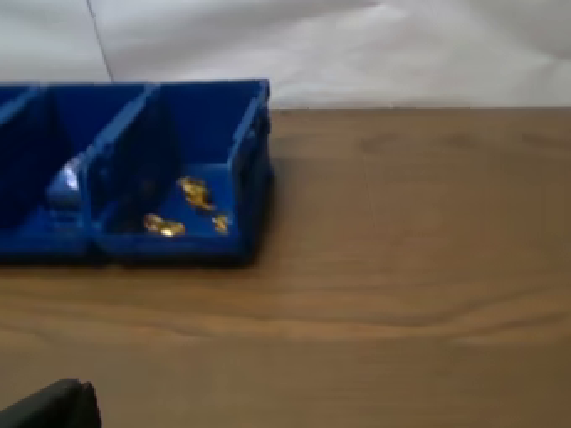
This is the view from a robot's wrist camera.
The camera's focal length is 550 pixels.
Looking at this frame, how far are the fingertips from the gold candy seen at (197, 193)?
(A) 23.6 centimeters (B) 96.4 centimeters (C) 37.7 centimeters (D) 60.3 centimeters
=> (C) 37.7 centimeters
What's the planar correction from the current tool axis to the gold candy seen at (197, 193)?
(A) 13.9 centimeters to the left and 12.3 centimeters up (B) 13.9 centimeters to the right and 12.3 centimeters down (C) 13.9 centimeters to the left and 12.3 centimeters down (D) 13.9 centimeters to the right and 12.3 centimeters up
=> (C) 13.9 centimeters to the left and 12.3 centimeters down
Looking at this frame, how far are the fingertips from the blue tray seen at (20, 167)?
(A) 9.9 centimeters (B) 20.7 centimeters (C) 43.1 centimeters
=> (C) 43.1 centimeters
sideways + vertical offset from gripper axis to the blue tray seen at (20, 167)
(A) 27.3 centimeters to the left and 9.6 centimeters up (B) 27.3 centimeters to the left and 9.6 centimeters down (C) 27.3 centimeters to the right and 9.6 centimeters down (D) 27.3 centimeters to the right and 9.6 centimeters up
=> (B) 27.3 centimeters to the left and 9.6 centimeters down
